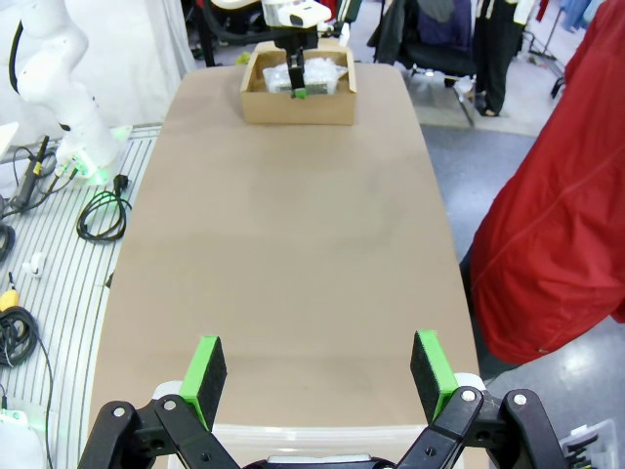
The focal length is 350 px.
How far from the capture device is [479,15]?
1779mm

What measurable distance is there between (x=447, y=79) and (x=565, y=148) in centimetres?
235.2

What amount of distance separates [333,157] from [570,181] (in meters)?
0.45

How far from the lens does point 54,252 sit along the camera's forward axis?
736 mm

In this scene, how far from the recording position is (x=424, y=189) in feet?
2.17

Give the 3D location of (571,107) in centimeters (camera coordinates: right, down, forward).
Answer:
(38.1, -19.8, 39.9)

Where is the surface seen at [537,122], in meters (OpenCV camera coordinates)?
(1.728, -0.922, 2.256)

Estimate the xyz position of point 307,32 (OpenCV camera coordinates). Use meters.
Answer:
(-0.011, -0.393, 0.589)

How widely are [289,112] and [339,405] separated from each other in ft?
1.89

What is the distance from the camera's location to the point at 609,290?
0.39 metres

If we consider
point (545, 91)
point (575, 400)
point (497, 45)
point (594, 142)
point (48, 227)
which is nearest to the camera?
point (594, 142)

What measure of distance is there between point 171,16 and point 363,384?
7.023 feet

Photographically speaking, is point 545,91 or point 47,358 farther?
point 545,91

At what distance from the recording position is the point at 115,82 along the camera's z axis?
1.69 m

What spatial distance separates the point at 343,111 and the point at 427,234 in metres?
0.32

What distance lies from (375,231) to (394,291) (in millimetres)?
116

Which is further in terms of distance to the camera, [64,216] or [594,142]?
[64,216]

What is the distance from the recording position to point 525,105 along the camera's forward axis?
236.5 centimetres

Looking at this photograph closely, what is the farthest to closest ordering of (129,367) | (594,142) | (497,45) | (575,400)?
(497,45), (575,400), (129,367), (594,142)

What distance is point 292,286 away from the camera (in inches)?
21.76

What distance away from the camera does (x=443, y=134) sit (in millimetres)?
2096

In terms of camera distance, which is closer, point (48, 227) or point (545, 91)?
point (48, 227)

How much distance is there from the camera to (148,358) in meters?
0.48
